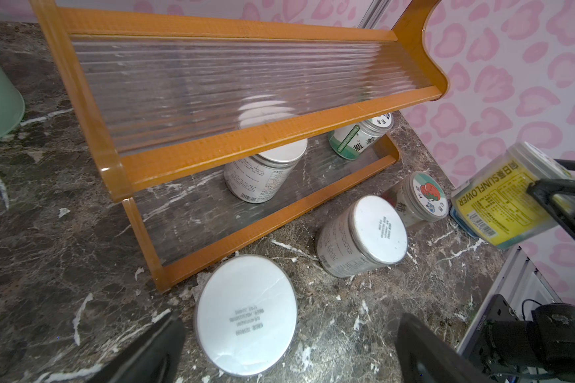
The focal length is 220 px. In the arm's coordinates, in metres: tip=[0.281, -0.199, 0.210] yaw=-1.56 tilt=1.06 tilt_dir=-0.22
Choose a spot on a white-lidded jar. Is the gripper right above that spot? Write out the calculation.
White-lidded jar: at (245, 310)
Where the gripper would land: (242, 332)
Error right in the image ≈ 0.002 m
Error up in the image ≈ 0.015 m
Image right, in the arm's axes = (cos(yaw), sin(yaw)) = (cos(-1.56), sin(-1.56)) = (0.011, -1.000)
Image up, in the arm's axes = (-sin(yaw), cos(yaw)) = (1.000, 0.011)
Move = error right × image right + error up × image up = 0.002 × (0.011, -1.000) + 0.015 × (1.000, 0.011) = (0.015, -0.002) m
Target = tip + move = (0.281, -0.199) + (0.015, -0.002) = (0.296, -0.201) m
Distance to move = √(0.015² + (-0.002)²) = 0.015 m
Lined up (within 0.02 m)? 0.015 < 0.02, so yes
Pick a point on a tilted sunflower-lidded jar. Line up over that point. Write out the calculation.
Tilted sunflower-lidded jar: at (494, 206)
Where the gripper would land: (242, 332)
Error right in the image ≈ 0.248 m
Error up in the image ≈ 0.110 m
Image right, in the arm's axes = (cos(yaw), sin(yaw)) = (cos(-1.56), sin(-1.56)) = (0.011, -1.000)
Image up, in the arm's axes = (-sin(yaw), cos(yaw)) = (1.000, 0.011)
Move = error right × image right + error up × image up = 0.248 × (0.011, -1.000) + 0.110 × (1.000, 0.011) = (0.113, -0.247) m
Target = tip + move = (0.281, -0.199) + (0.113, -0.247) = (0.394, -0.446) m
Distance to move = √(0.113² + (-0.247)²) = 0.272 m
Lined up before moving (within 0.02 m)? 0.272 ≥ 0.02, so no
